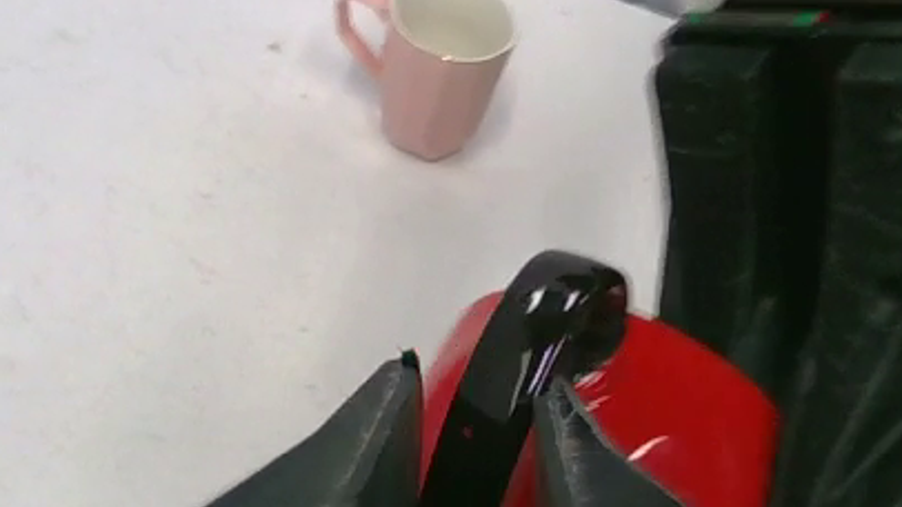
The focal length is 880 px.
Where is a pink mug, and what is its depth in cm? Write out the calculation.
Location: (436, 65)
Endpoints: (377, 79), (512, 18)
Apparent size = √((512 - 377)² + (79 - 18)²) = 148 px
Physical size ≈ 9.7 cm
Distance = focal length · physical size / apparent size = 880 · 9.7 / 148 = 57.7 cm
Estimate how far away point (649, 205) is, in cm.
65.9
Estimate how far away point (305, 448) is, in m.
0.106
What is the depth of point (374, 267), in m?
0.571
